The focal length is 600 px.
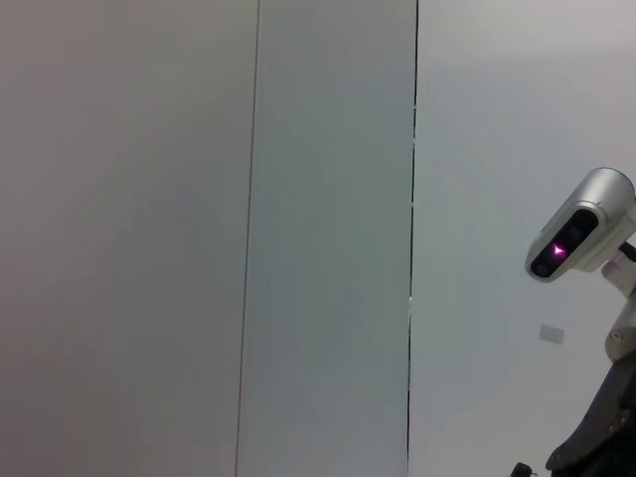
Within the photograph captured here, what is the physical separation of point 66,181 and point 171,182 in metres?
0.100

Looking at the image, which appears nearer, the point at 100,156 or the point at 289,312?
the point at 100,156

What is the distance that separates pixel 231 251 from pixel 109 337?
15.5cm

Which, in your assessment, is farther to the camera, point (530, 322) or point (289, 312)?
point (530, 322)

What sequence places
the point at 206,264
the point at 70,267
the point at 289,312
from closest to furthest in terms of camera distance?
the point at 70,267, the point at 206,264, the point at 289,312

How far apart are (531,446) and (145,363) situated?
0.570 meters

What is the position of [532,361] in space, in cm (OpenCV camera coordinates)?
(30.1, 16.4, 83.2)

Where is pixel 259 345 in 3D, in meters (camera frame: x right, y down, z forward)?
(-0.053, 0.107, 0.622)

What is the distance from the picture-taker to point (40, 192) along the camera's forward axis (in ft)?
1.393

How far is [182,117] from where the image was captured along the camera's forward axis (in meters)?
0.536

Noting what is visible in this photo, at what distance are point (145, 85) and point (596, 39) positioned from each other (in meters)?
0.627

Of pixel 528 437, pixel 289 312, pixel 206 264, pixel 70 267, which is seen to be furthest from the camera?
pixel 528 437

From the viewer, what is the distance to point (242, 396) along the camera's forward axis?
0.598 metres

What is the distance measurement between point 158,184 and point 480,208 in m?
0.529

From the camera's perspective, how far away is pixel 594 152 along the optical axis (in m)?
0.812

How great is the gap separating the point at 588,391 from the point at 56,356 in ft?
2.168

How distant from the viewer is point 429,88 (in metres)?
0.939

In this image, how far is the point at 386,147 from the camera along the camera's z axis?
34.08 inches

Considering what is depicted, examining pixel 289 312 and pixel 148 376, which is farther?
pixel 289 312

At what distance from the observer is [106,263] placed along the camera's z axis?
18.36 inches

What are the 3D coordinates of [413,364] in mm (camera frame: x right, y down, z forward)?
(155, 186, 916)

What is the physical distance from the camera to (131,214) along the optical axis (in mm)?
486

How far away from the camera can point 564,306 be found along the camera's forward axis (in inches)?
32.18
